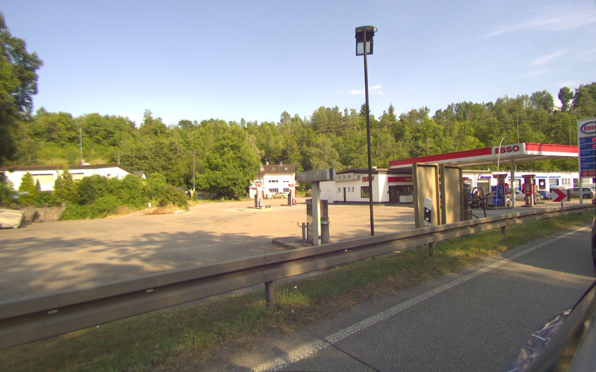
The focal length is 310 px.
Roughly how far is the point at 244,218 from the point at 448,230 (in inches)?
713

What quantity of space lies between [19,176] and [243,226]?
51563 mm

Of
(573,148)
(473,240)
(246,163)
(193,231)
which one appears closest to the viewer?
(473,240)

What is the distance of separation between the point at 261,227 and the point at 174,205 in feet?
79.8

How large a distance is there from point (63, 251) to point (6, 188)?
43663 mm

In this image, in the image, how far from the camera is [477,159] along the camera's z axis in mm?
32399

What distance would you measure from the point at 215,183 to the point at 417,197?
62.4 metres

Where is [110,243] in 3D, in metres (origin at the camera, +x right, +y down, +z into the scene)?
(-7.40, 2.37, 12.46)

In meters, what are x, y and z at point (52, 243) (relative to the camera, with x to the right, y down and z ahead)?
(-9.97, 2.43, 12.71)

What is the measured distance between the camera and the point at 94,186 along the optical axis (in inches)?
1562

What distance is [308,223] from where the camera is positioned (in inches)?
419

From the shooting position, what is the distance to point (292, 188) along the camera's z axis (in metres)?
45.7

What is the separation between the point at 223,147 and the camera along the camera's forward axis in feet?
227

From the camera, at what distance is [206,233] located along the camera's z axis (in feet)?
49.0

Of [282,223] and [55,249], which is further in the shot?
[282,223]

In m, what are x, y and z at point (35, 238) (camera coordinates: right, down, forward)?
(-12.12, 2.53, 14.47)

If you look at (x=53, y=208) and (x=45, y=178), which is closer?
(x=53, y=208)

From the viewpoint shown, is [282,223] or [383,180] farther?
[383,180]

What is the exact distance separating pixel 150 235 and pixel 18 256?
4946mm

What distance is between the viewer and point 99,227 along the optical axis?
753 inches

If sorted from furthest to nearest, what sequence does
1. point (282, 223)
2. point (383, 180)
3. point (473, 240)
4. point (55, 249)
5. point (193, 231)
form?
point (383, 180) > point (282, 223) > point (193, 231) > point (55, 249) > point (473, 240)

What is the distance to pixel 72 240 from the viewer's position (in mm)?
13399

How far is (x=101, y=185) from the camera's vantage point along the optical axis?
137ft
